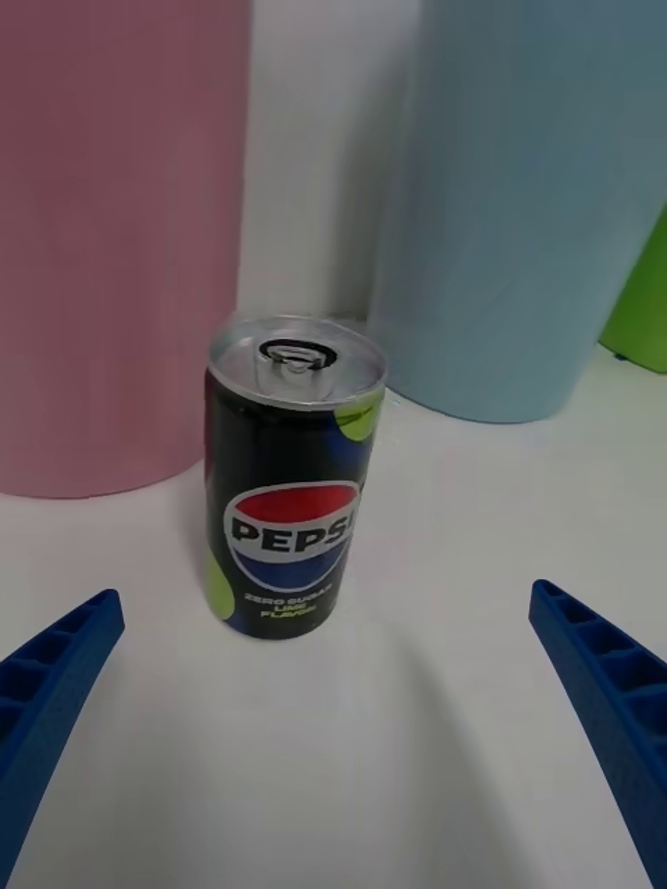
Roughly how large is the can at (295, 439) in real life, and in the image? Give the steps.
Physical size ≈ 11.2 cm
Edge pixels: (295, 316), (295, 636)
Size in pixels = 636 − 316 = 320 px
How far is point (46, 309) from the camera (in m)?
0.190
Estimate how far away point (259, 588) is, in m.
0.179
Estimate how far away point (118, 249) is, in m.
0.188
